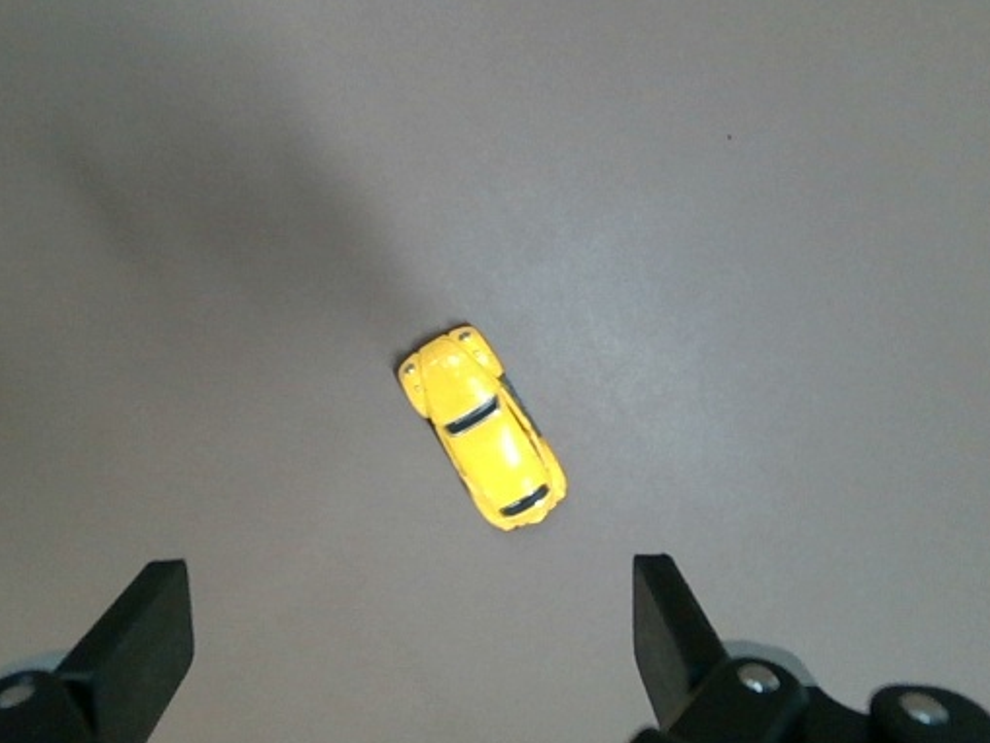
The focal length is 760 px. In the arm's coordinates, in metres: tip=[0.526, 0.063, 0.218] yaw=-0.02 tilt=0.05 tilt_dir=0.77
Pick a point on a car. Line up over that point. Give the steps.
Car: pixel (456, 386)
Where the gripper would land: (423, 386)
Error right in the picture ~ 0.015 m
Error up in the picture ~ 0.000 m
Picture right, in the arm's axes = (cos(yaw), sin(yaw)) = (cos(-0.02), sin(-0.02)) = (1.000, -0.020)
Picture up, in the arm's axes = (-sin(yaw), cos(yaw)) = (0.020, 1.000)
Move = error right * picture right + error up * picture up = 0.015 * (1.000, -0.020) + 0.000 * (0.020, 1.000) = (0.015, 0.000) m
Goal = tip + move = (0.526, 0.063) + (0.015, 0.000) = (0.541, 0.063) m
Length of the move = sqrt(0.015**2 + 0.000**2) = 0.015 m
Lined up before the move (within 0.02 m)? 0.015 < 0.02, so yes
